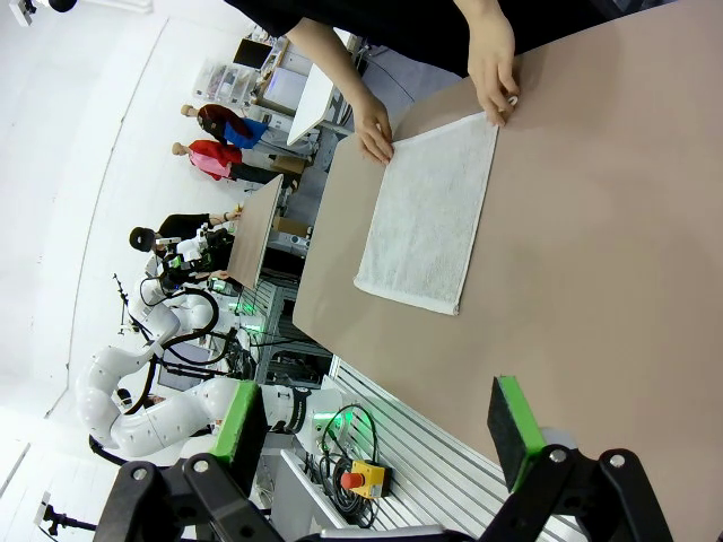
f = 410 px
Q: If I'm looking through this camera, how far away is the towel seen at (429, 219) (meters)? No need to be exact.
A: 0.71 meters
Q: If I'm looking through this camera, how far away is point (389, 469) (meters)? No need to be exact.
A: 0.85 meters
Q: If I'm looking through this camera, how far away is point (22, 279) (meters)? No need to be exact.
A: 3.59 meters
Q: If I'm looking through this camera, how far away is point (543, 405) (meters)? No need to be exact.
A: 0.41 meters
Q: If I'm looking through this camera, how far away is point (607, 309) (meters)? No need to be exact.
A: 0.37 meters
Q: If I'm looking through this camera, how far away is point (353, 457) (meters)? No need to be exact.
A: 1.00 meters
